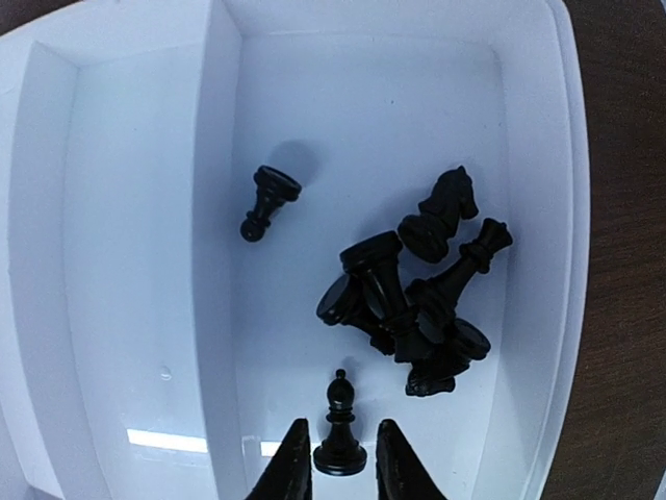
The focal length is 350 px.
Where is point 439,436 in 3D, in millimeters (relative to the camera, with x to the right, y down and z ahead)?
(40, 75, 122)

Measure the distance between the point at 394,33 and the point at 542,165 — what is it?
0.068 metres

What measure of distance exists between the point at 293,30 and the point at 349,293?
0.308 feet

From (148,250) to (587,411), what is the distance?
0.663ft

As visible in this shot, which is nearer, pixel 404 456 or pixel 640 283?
pixel 404 456

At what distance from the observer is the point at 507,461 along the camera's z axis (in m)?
0.100

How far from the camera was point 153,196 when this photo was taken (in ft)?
0.384

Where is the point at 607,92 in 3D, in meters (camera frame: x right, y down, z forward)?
(0.122, -0.070, 0.117)

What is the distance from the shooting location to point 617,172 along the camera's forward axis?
119 mm

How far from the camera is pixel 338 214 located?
0.383 feet

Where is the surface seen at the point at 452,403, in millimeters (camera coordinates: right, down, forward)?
(43, 59, 121)

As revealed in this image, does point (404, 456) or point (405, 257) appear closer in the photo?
point (404, 456)

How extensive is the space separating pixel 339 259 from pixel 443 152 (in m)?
0.052

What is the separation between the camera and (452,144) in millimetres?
115

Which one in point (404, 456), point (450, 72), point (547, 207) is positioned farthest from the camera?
point (450, 72)

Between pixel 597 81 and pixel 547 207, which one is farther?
pixel 597 81

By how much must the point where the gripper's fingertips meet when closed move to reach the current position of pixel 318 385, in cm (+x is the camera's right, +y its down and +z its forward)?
(-0.9, -0.5, 2.8)

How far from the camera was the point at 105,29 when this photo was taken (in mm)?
91

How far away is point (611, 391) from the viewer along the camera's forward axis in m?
0.124

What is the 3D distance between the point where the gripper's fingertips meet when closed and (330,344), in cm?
3.5

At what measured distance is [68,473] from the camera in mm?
103

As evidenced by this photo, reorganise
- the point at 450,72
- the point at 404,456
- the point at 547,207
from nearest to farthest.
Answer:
1. the point at 404,456
2. the point at 547,207
3. the point at 450,72

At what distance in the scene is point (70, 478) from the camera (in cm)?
10.3

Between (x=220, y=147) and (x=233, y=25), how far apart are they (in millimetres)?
45

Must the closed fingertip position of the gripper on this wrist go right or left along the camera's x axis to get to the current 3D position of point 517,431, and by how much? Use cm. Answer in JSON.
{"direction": "right", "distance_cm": 5.9}

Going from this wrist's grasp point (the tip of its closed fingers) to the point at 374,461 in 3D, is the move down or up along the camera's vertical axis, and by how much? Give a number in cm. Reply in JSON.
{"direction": "down", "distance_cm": 3.1}
